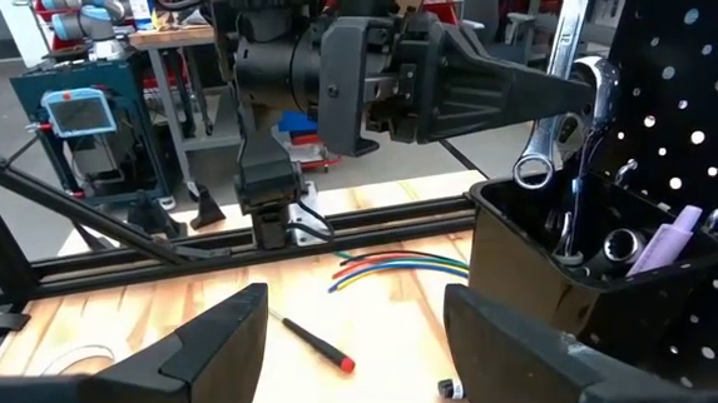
Query: Estimate how far from the lens the small black bin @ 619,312 is. Answer in mm. Roughly is fine.
Result: Relative to the camera, the small black bin sits at a depth of 181 millimeters.
Query: Figure out whether the small black bin lies left or right of the hand.
Result: Horizontally, the small black bin is offset from the gripper to the right.
Query: In the wrist view, how should the gripper be shifted to sit in line with the silver wrench @ 538,152? Answer in mm. Roughly is fine.
Result: The in-plane displacement between the gripper axis and the silver wrench @ 538,152 amounts to 113 millimeters to the right and 16 millimeters up.
Query: remaining TCP advance to the red-capped screwdriver? Answer in mm. Roughly is fine.
Result: Counting only the direction the gripper points, the red-capped screwdriver is ahead of the jaw tips by 258 millimeters.
Query: How far is the silver wrench @ 538,152 beyond where the jaws currently end, along the gripper axis? Answer in mm. Roughly is fine.
Result: Depth-wise, along the approach, the silver wrench @ 538,152 lies in front of the fingers by 132 millimeters.
